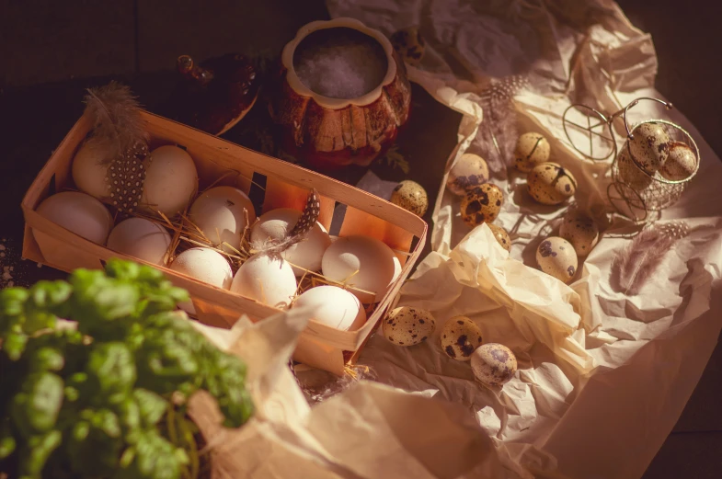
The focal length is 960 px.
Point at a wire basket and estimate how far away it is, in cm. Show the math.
Position in the image: (624, 165)
Endpoints: (570, 106), (675, 201)
Apparent size = √((675 − 570)² + (201 − 106)²) = 142 px
Physical size ≈ 11.1 cm
Distance from the camera = focal length × physical size ÷ apparent size = 960 × 11.1 ÷ 142 = 75.0 cm
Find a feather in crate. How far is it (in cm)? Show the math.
Position in the image: (119, 142)
Endpoints: (108, 84), (131, 210)
Apparent size = √((131 − 108)² + (210 − 84)²) = 128 px
Physical size ≈ 8.7 cm
Distance from the camera = focal length × physical size ÷ apparent size = 960 × 8.7 ÷ 128 = 65.2 cm
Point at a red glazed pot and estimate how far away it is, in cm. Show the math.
Position in the image: (337, 116)
Endpoints: (278, 123), (410, 90)
Apparent size = √((410 − 278)² + (123 − 90)²) = 136 px
Physical size ≈ 10.3 cm
Distance from the camera = focal length × physical size ÷ apparent size = 960 × 10.3 ÷ 136 = 72.7 cm
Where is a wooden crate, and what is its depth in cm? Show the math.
Position in the image: (276, 195)
Endpoints: (30, 187), (411, 267)
Apparent size = √((411 − 30)² + (267 − 187)²) = 389 px
Physical size ≈ 26.7 cm
Distance from the camera = focal length × physical size ÷ apparent size = 960 × 26.7 ÷ 389 = 65.9 cm
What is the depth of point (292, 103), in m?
0.72
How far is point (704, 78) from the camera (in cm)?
84.1
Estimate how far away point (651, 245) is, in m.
0.74
